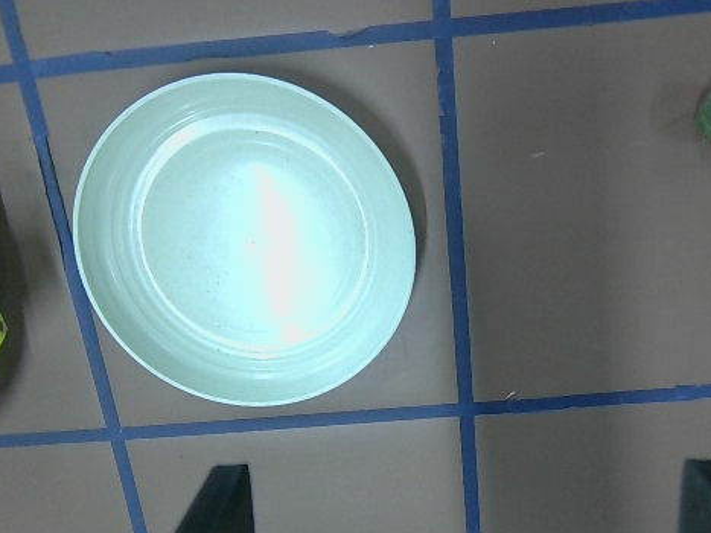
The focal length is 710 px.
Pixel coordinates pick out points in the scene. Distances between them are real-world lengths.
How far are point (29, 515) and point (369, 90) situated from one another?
0.384 meters

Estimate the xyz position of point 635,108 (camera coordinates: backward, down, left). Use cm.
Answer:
(-39.7, -9.0, -15.9)

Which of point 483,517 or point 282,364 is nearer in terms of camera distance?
point 282,364

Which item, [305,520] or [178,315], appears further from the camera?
[305,520]

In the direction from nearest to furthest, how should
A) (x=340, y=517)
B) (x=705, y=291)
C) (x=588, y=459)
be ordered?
1. (x=705, y=291)
2. (x=588, y=459)
3. (x=340, y=517)

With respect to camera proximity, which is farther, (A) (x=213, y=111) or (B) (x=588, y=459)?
(B) (x=588, y=459)

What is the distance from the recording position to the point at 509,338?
44.6cm

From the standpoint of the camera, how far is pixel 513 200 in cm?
41.9

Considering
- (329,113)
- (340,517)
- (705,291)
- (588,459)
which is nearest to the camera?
(329,113)

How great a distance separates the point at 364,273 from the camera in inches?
16.90

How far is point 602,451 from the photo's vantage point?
46.5 cm

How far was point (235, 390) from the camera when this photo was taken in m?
0.450

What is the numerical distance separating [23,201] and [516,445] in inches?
13.66

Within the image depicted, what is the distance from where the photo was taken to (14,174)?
0.444 metres

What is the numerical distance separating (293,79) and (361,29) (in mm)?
47

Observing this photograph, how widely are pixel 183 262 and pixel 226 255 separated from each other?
0.027m

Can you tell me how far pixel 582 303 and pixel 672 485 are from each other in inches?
5.98

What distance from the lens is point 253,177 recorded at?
423mm

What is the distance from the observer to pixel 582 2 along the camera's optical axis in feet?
1.259

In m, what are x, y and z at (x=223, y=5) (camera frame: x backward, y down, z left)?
(-0.403, -0.142, 0.072)

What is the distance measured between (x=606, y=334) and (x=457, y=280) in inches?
4.00

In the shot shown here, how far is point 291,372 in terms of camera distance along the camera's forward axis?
0.449m

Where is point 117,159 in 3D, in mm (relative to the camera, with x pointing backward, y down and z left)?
(-416, -60, 133)
